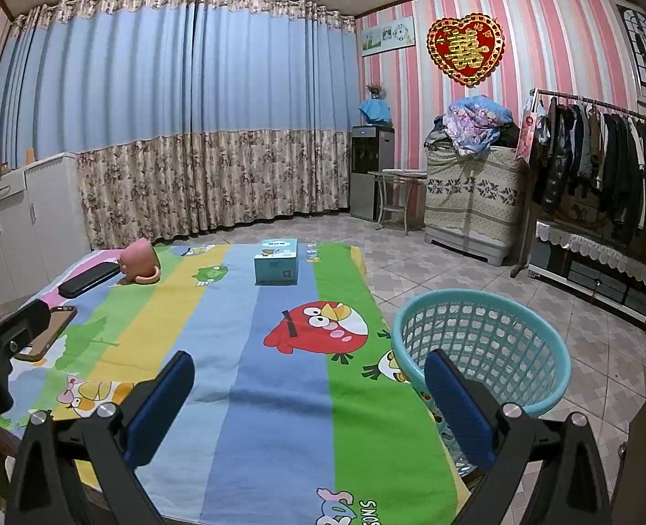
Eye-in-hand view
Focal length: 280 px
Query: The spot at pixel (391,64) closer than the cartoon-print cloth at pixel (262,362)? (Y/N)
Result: N.
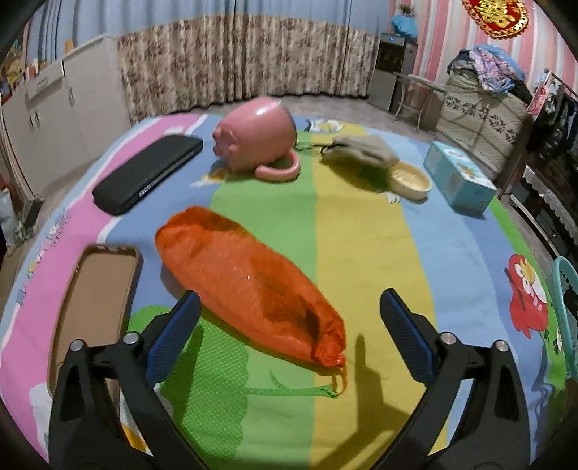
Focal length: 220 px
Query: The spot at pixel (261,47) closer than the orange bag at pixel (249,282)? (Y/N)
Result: N.
